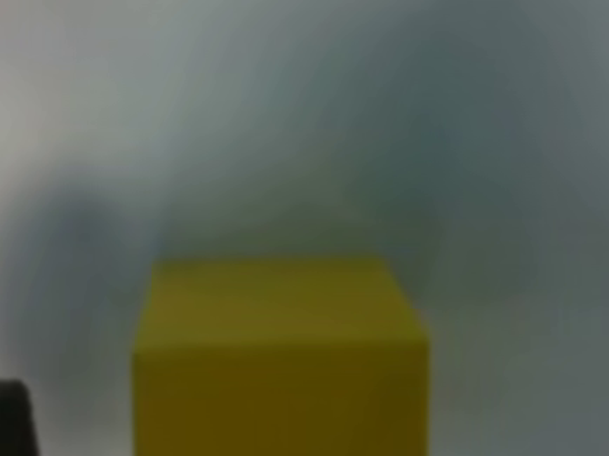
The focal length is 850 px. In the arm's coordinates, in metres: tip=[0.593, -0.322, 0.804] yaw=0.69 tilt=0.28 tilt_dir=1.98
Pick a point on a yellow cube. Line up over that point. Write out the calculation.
Yellow cube: pixel (281, 393)
Spot straight below the gripper: (351, 410)
Offset right in the image: about -0.011 m
Offset up in the image: about 0.006 m
Image right, in the arm's axes = (cos(yaw), sin(yaw)) = (cos(0.69), sin(0.69)) = (0.771, 0.637)
Image up, in the arm's axes = (-sin(yaw), cos(yaw)) = (-0.637, 0.771)
Move = offset right * image right + offset up * image up = -0.011 * (0.771, 0.637) + 0.006 * (-0.637, 0.771) = (-0.012, -0.002) m
New position = tip + move = (0.593, -0.322) + (-0.012, -0.002) = (0.581, -0.324) m
Distance to move = sqrt((-0.012)^2 + (-0.002)^2) = 0.012 m
Lined up before moving (within 0.02 m)? 0.012 < 0.02, so yes
